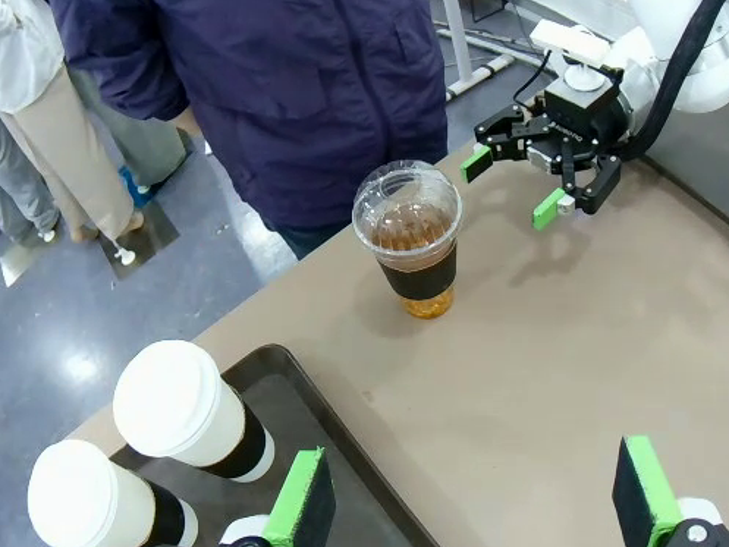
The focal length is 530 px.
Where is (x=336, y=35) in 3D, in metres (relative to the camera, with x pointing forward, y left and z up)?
(0.533, 0.030, 0.255)

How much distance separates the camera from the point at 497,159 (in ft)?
1.693

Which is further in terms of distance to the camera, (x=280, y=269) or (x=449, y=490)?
(x=280, y=269)

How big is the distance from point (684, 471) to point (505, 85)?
205.3cm

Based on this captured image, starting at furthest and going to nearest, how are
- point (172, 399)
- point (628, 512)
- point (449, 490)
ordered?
point (449, 490) > point (172, 399) > point (628, 512)

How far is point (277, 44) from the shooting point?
0.519m

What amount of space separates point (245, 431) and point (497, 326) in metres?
0.267

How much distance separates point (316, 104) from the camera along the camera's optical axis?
1.944 feet

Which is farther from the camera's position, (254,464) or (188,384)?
(254,464)

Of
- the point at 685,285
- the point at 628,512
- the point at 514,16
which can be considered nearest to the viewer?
the point at 628,512

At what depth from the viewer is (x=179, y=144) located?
209.3cm

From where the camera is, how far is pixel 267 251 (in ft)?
5.912

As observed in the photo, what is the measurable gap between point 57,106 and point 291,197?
1.212 metres

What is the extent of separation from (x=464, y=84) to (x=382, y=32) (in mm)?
1721

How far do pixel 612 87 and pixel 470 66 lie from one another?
1.811m

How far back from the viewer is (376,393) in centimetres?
51.3

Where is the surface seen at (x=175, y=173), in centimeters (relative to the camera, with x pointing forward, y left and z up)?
(214.7, 80.4, 43.0)

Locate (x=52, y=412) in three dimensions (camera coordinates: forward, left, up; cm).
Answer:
(162.9, 111.8, -48.7)

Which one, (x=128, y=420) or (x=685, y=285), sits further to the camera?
(x=685, y=285)

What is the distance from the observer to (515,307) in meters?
0.532

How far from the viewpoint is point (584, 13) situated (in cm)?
214.5

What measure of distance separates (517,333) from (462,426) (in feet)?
0.360

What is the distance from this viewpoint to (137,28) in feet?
1.617
